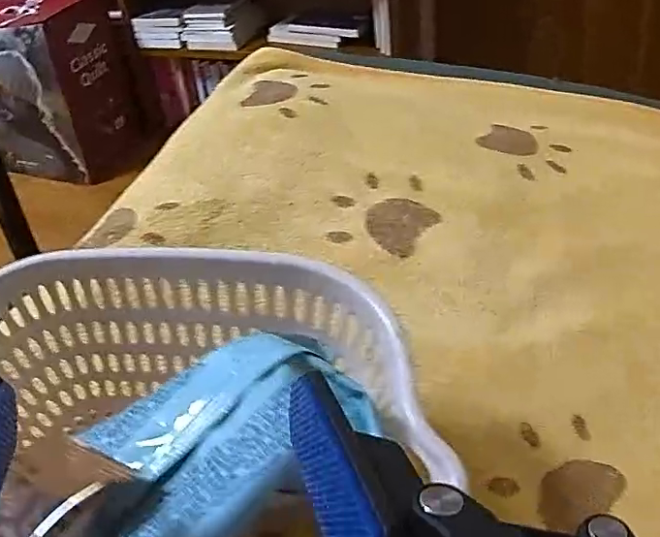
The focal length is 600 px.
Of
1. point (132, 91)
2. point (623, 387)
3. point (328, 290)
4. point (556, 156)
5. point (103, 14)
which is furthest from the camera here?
point (132, 91)

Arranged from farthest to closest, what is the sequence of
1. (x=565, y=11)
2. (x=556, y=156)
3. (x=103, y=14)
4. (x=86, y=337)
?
(x=103, y=14), (x=565, y=11), (x=556, y=156), (x=86, y=337)

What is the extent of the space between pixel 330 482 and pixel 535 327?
0.203m

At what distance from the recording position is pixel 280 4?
1.604 m

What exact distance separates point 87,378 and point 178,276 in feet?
0.214

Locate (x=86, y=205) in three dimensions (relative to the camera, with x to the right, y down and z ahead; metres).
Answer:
(-0.706, -0.182, 1.634)

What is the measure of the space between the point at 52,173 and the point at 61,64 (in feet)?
1.303

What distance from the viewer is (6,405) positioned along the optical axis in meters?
0.097

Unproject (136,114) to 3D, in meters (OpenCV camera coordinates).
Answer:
(-0.602, -0.489, 1.775)

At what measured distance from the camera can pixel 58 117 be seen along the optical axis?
1549 millimetres

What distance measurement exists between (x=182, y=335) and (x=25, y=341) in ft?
0.206

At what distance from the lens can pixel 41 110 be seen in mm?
1551

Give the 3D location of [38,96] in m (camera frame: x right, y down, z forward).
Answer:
(-0.823, -0.501, 1.520)

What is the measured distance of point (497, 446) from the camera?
0.766 feet

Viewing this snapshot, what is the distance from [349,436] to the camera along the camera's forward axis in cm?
10.0

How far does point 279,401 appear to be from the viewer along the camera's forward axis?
0.152m

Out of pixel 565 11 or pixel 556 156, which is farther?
pixel 565 11

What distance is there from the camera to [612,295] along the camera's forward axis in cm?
28.5

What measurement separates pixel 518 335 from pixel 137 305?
172 mm

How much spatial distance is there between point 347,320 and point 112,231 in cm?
17.5

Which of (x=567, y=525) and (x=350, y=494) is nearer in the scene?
(x=350, y=494)

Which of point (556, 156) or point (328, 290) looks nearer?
point (328, 290)

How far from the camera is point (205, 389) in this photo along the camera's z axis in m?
0.157
